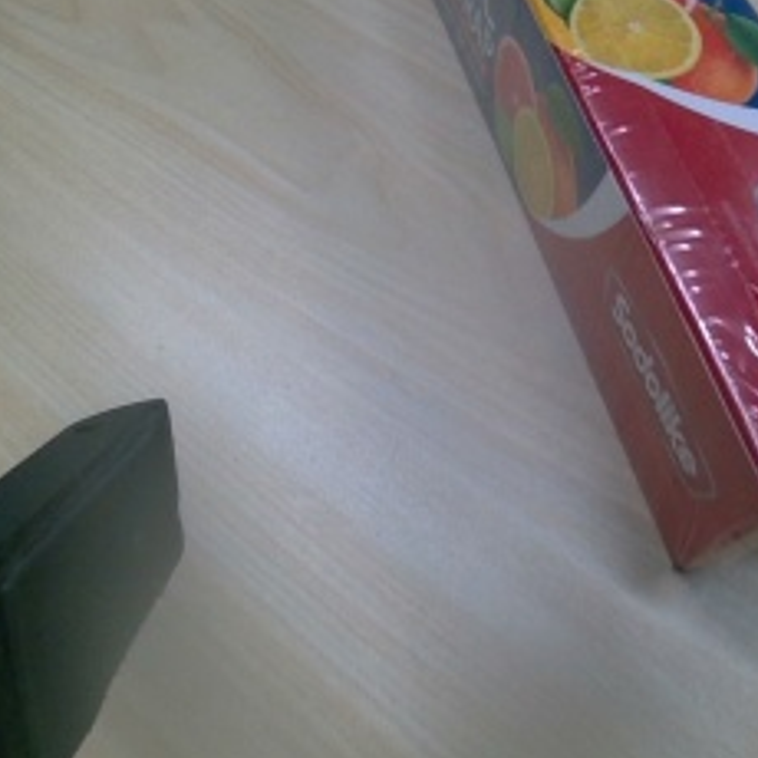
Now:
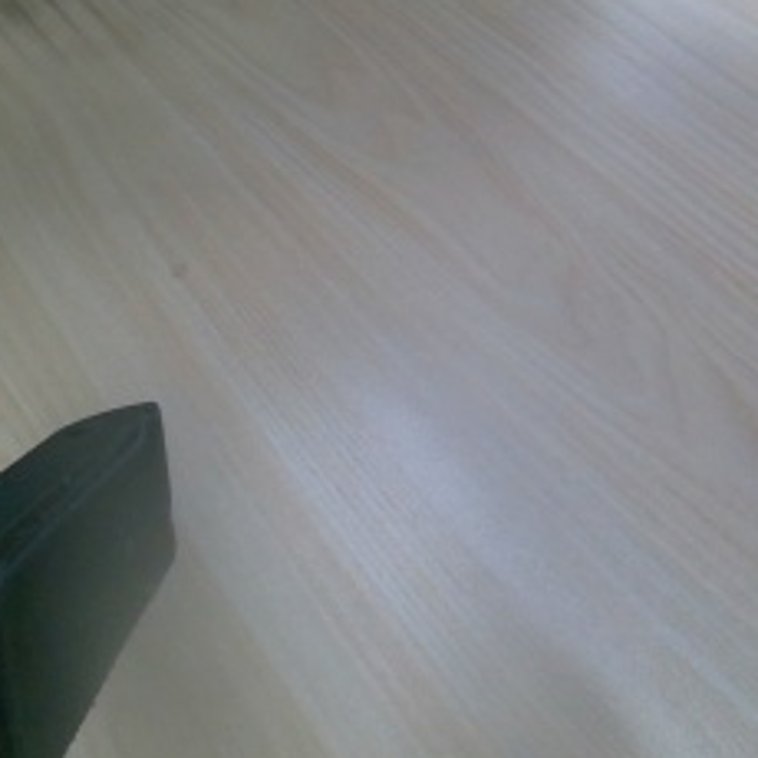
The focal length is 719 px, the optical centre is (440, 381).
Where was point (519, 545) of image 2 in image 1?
[362, 471]
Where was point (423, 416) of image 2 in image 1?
[234, 352]
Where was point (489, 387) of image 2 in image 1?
[305, 305]
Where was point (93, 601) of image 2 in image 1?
on the gripper
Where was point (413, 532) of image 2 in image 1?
[241, 482]
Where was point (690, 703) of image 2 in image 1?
[570, 599]
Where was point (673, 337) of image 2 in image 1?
[500, 216]
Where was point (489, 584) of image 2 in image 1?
[335, 521]
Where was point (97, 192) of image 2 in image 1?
out of view
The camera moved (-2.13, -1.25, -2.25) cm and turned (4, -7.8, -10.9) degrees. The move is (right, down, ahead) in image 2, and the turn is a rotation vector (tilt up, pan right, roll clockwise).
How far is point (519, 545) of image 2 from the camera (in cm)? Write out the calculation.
In image 1: (362, 471)
Lens distortion: small
Without the rotation = (362, 471) rotated by (-4, 7.8, 10.9) degrees = (439, 514)
Shift in x = 439 − 519 = -80 px
Pixels from centre = 439 − 440 = -1 px
Depth = (focal length × move right − pixels from centre × move ahead) ÷ shift = (719 × (-2.13) − (-1) × (-2.25)) ÷ (-80) = (-1531.47 − 2.25) ÷ (-80) = -1533.72 ÷ (-80) = 19.2 cm
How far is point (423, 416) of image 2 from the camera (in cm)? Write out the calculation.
In image 1: (234, 352)
Lens distortion: small
Without the rotation = (234, 352) rotated by (-4, 7.8, 10.9) degrees = (340, 374)
Shift in x = 340 − 423 = -83 px
Pixels from centre = 340 − 440 = -100 px
Depth = (focal length × move right − pixels from centre × move ahead) ÷ shift = (719 × (-2.13) − (-100) × (-2.25)) ÷ (-83) = (-1531.47 − 225) ÷ (-83) = -1756.47 ÷ (-83) = 21.2 cm
